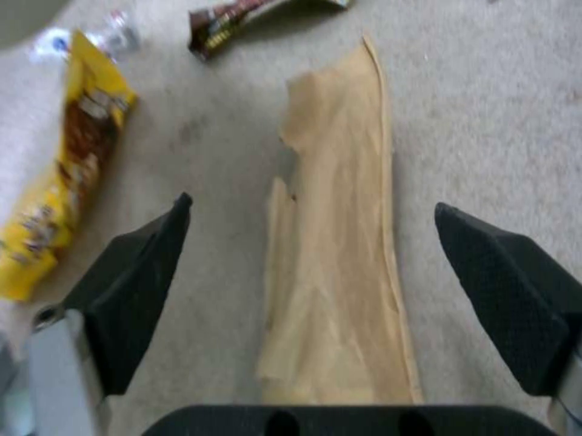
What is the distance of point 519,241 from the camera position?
91 mm

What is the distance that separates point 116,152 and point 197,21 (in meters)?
0.13

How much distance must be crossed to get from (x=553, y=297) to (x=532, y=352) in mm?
13

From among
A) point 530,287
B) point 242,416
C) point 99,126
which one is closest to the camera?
point 242,416

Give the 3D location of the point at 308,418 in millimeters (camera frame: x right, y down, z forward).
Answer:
(3, 25, 50)

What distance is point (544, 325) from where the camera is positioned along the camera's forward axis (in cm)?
7.3

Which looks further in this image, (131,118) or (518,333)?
(131,118)

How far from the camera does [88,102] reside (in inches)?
10.13

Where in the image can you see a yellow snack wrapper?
(58, 193)

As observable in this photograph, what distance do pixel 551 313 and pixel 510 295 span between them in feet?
0.05

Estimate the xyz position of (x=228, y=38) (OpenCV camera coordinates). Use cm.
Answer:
(-6.5, -14.1, 30.2)

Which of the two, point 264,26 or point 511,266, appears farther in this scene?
point 264,26

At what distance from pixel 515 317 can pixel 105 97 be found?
0.32m

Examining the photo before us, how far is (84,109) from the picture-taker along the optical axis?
0.831 feet

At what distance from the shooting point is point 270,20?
299 millimetres

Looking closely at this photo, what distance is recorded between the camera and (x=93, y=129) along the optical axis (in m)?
0.26

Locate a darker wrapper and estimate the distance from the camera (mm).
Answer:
(242, 19), 297 mm

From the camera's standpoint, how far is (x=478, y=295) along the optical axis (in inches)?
3.91

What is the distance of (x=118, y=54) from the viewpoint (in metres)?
0.34

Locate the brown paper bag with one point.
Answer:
[340, 266]
